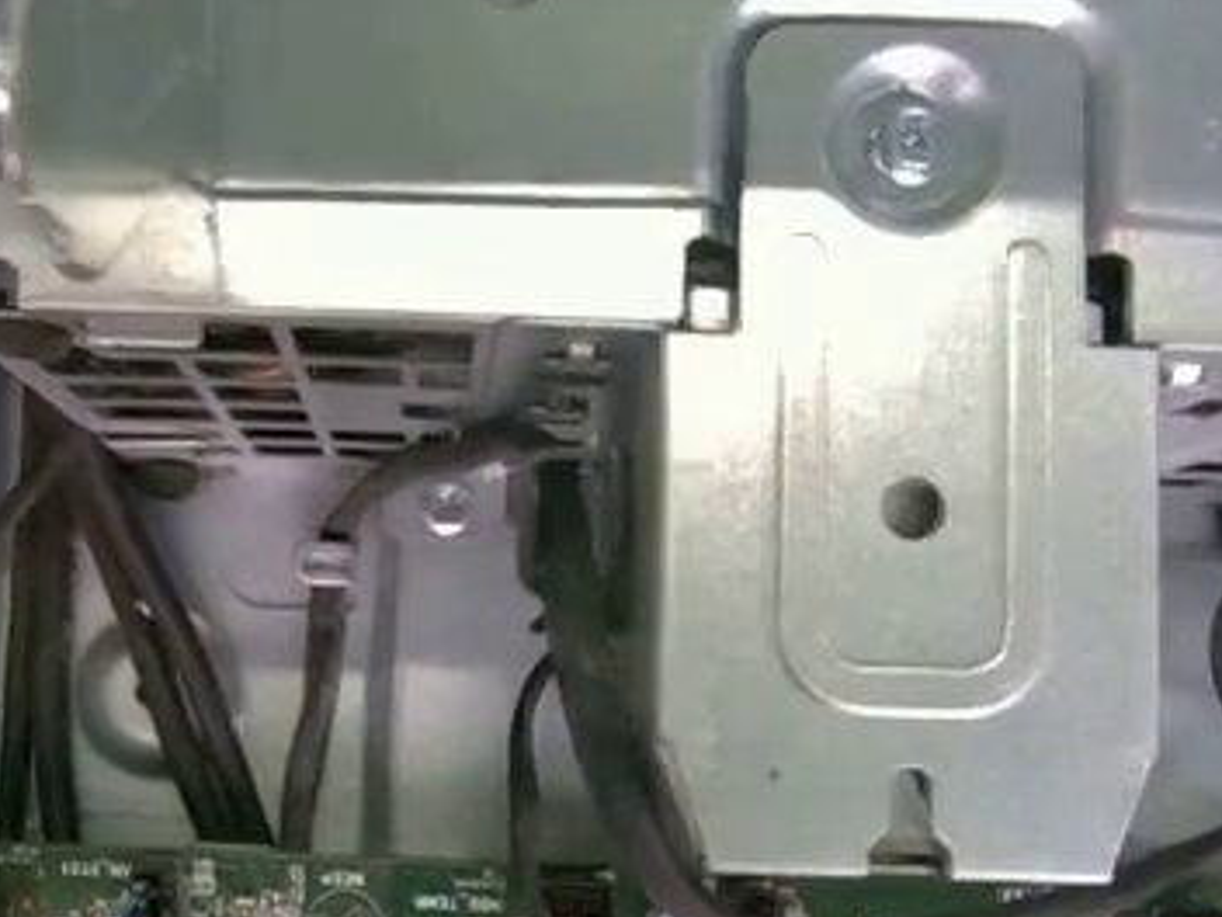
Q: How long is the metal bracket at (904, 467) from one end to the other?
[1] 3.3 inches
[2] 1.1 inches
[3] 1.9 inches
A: 1
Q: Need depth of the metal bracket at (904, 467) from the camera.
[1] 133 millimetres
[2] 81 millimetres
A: 1
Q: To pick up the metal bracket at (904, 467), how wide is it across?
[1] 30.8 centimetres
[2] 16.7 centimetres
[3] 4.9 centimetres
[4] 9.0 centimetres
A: 3
